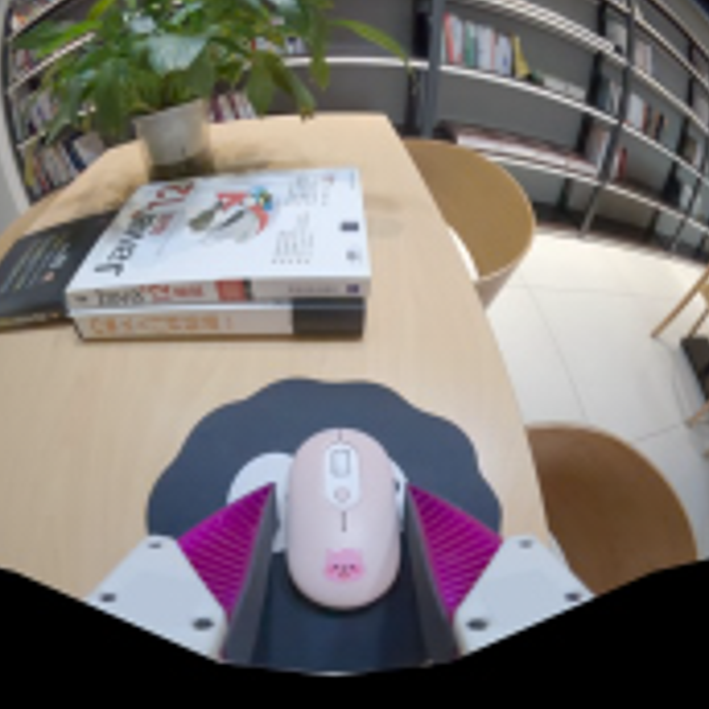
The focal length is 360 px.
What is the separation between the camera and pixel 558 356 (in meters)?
1.281

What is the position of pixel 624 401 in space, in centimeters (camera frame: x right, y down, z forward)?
(111.0, 19.6, 115.0)

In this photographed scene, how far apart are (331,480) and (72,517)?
0.194m

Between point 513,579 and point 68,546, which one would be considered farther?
point 68,546

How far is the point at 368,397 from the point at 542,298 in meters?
1.522

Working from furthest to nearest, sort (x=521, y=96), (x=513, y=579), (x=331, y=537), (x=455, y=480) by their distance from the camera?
(x=521, y=96)
(x=455, y=480)
(x=331, y=537)
(x=513, y=579)

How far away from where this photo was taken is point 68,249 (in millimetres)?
314

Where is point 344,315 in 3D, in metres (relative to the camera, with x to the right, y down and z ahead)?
(-0.007, -0.029, 0.266)

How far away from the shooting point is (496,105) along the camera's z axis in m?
1.508

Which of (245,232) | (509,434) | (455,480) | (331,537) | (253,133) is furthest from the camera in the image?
(253,133)

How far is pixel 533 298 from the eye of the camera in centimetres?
147.7

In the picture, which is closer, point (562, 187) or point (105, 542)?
point (105, 542)

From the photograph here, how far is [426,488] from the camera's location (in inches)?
8.27

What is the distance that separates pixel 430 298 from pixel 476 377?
0.087 m

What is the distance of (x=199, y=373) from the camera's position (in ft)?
0.841

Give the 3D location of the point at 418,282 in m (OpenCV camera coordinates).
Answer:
(0.060, -0.067, 0.328)

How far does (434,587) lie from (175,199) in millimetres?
391

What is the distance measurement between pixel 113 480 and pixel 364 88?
1.906 m

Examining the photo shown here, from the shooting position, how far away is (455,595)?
0.263ft

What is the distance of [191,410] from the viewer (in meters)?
0.237

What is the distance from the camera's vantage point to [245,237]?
10.93 inches

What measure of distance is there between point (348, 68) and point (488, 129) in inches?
32.02

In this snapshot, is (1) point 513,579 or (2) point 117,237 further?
(2) point 117,237
